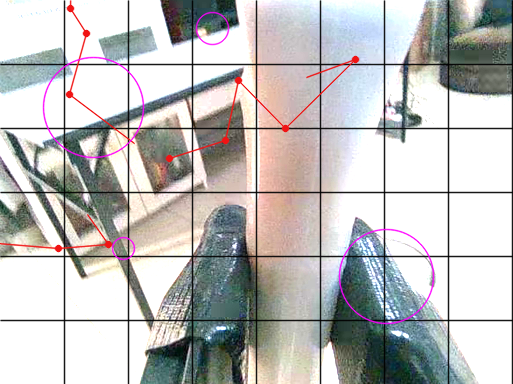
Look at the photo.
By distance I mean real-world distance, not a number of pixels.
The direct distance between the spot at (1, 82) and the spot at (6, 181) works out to 42.6 centimeters.
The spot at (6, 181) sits 132.7 centimeters from the camera.
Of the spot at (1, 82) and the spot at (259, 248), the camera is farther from the spot at (1, 82).
